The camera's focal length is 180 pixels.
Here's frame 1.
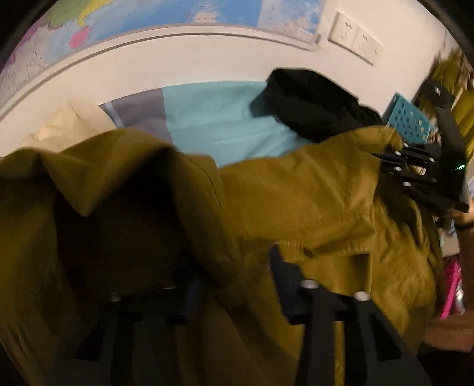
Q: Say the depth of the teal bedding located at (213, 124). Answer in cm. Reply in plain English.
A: The teal bedding located at (213, 124) sits 29.6 centimetres from the camera.
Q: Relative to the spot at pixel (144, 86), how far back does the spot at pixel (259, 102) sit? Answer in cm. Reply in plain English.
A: The front-to-back separation from the spot at pixel (144, 86) back to the spot at pixel (259, 102) is 9.1 centimetres.
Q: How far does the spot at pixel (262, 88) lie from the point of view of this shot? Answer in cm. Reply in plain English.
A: The z-distance from the camera to the spot at pixel (262, 88) is 30.3 centimetres.
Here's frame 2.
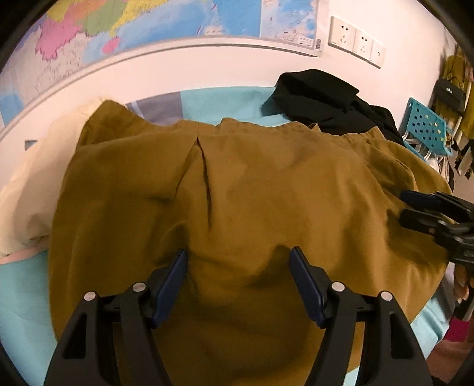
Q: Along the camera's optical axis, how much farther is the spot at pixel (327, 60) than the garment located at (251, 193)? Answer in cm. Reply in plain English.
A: With the garment located at (251, 193) set to zero depth, the spot at pixel (327, 60) sits at 17.8 centimetres.
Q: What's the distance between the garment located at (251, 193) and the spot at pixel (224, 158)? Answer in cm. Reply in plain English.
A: The estimated distance from the spot at pixel (224, 158) to the garment located at (251, 193) is 4.1 centimetres.
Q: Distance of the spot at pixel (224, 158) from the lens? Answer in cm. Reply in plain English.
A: The spot at pixel (224, 158) sits 15.0 centimetres from the camera.
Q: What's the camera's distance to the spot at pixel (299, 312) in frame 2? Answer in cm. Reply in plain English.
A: From where the picture was taken, the spot at pixel (299, 312) in frame 2 is about 9.2 centimetres away.
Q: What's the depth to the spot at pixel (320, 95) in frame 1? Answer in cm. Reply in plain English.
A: The depth of the spot at pixel (320, 95) in frame 1 is 27.1 centimetres.
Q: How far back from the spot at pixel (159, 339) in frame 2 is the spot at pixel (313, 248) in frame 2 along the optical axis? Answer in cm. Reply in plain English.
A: Subtracting the depth of the spot at pixel (159, 339) in frame 2 from that of the spot at pixel (313, 248) in frame 2 gives 3.3 centimetres.
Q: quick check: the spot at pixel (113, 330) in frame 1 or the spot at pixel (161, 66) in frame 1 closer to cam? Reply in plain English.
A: The nearer to the camera, of the spot at pixel (113, 330) in frame 1 and the spot at pixel (161, 66) in frame 1, is the spot at pixel (113, 330) in frame 1.
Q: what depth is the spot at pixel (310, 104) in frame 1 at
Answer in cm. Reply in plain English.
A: The distance between the lens and the spot at pixel (310, 104) in frame 1 is 27.5 centimetres.
